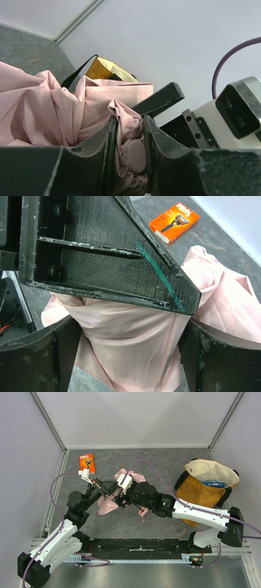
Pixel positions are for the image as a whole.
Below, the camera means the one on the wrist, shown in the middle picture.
- Check whether the pink fabric seen at (130, 343) sits less than 8 centimetres away from the jaw tips. Return JSON.
- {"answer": true}
